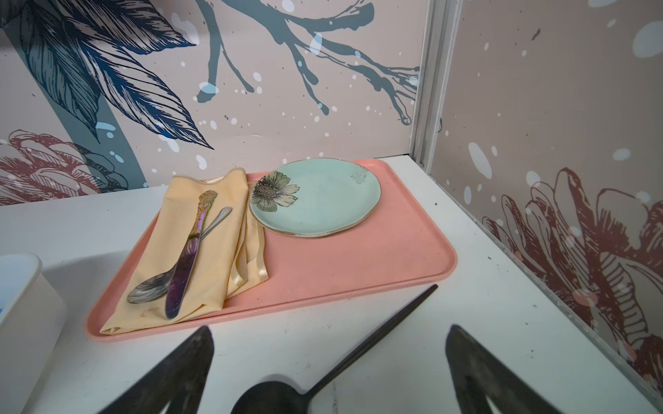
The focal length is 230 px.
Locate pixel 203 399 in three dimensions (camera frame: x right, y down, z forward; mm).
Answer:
(-97, 139, 178)

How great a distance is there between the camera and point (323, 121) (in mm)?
471

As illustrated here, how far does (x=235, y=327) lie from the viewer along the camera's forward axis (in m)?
0.220

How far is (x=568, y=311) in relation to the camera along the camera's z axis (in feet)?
0.872

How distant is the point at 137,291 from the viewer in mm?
238

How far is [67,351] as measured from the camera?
211mm

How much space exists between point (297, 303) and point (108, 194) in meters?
0.443

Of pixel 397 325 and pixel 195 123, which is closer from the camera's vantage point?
pixel 397 325

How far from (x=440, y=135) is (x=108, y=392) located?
0.554 m

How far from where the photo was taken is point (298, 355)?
0.198m

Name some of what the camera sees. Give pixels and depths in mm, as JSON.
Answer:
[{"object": "black spoon", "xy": [376, 333], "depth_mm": 205}, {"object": "pink tray", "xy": [358, 265], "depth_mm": 266}]

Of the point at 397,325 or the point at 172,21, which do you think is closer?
the point at 397,325

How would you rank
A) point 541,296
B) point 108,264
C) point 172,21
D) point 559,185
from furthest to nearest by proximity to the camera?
point 172,21, point 108,264, point 559,185, point 541,296

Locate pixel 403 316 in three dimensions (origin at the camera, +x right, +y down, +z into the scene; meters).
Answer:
(0.070, 0.097, 0.217)

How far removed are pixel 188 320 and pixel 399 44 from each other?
0.493 m

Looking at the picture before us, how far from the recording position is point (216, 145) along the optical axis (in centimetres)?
46.0

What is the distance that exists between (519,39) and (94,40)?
598mm

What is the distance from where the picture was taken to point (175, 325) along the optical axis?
0.697 ft
